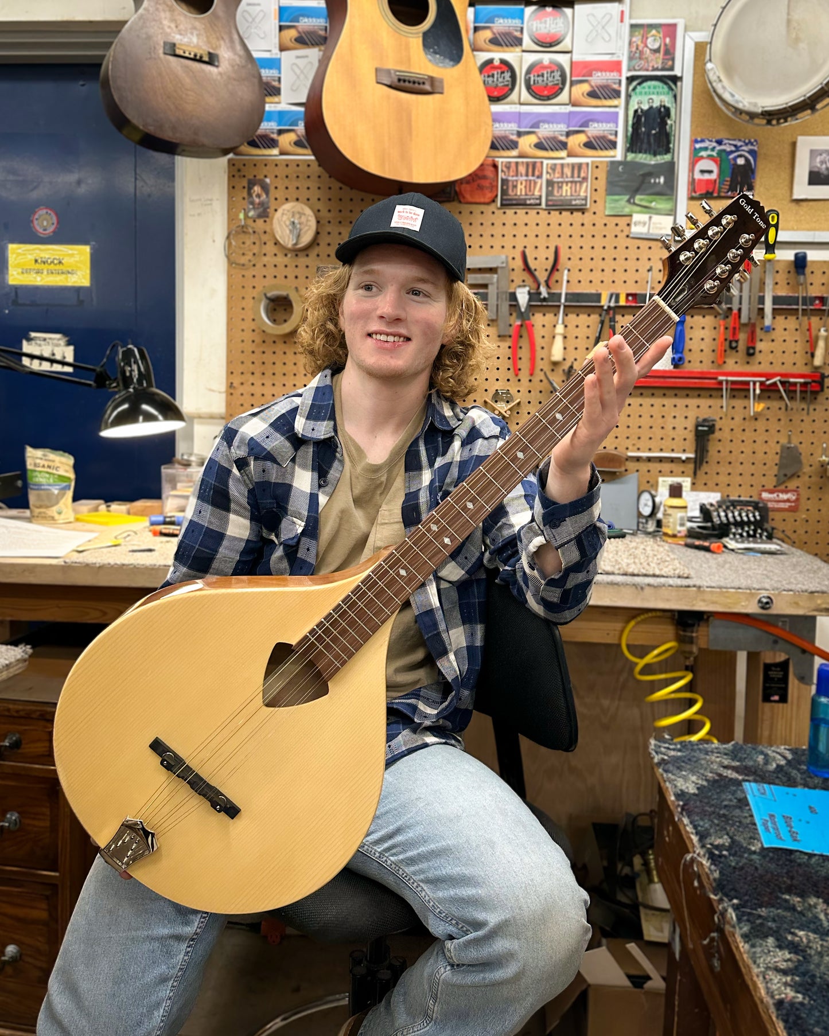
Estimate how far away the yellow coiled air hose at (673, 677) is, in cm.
176.0
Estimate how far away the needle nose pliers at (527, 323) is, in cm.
217.8
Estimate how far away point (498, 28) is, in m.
2.146
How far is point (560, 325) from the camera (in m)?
2.152
